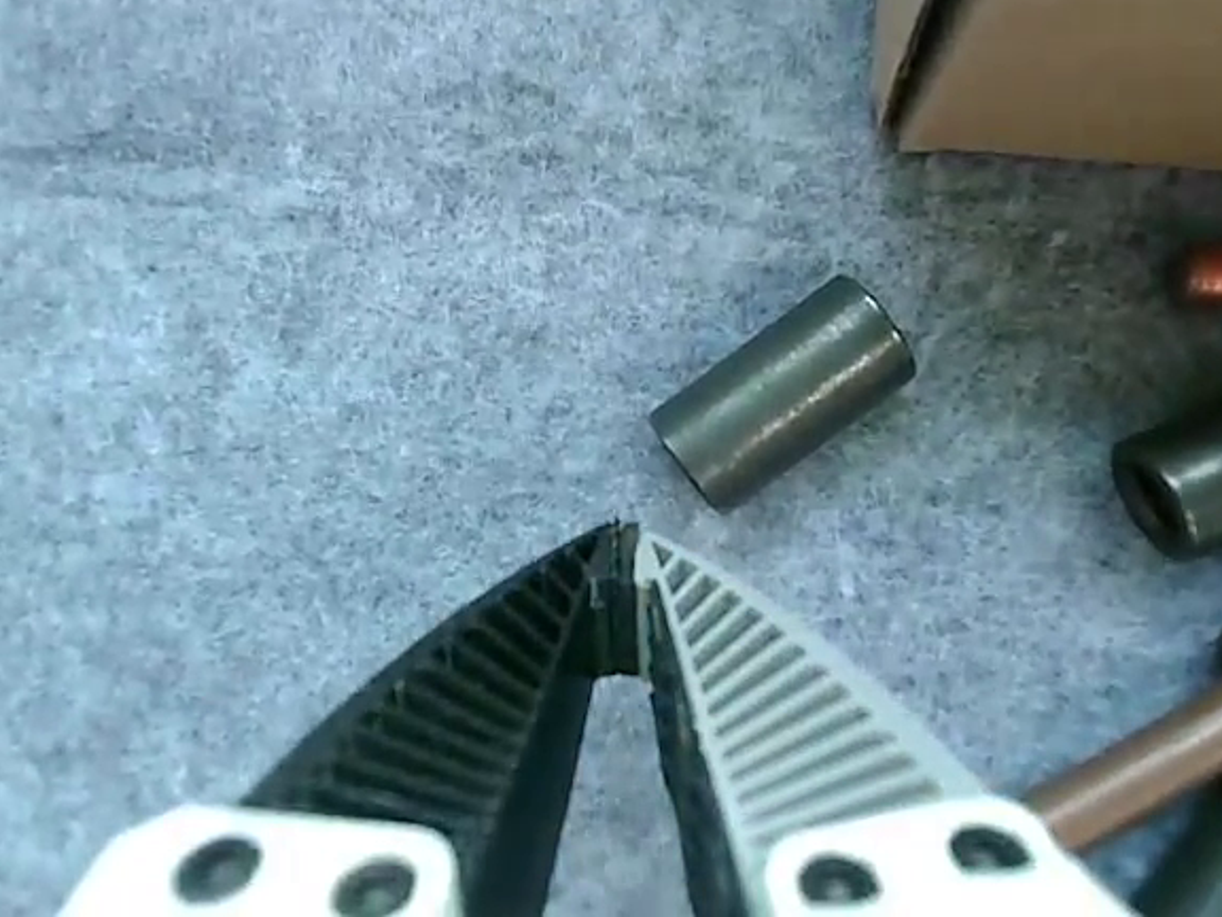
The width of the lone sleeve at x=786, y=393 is 0.7 in.
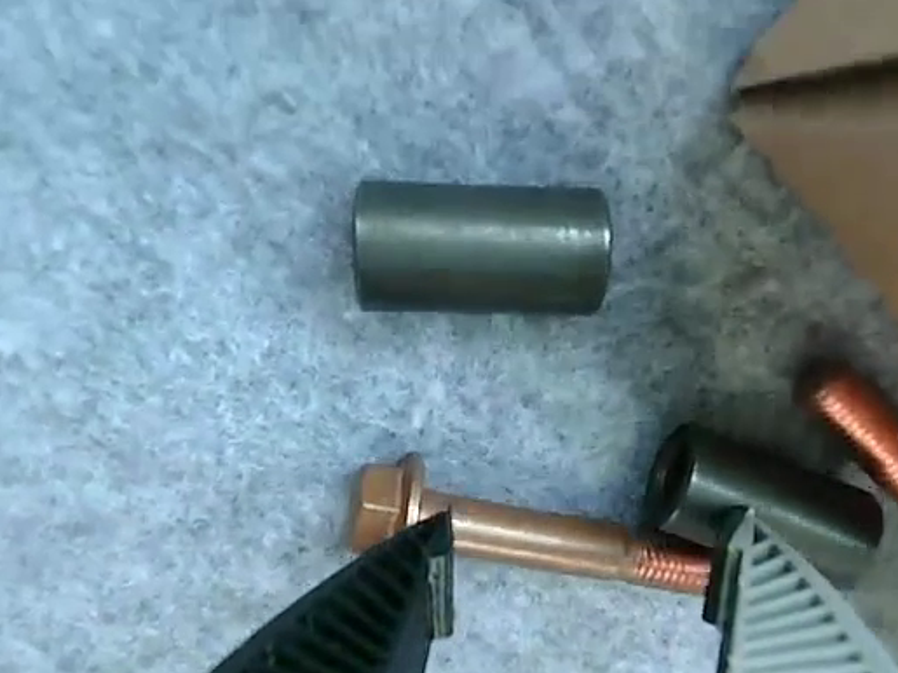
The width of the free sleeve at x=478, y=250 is 0.7 in.
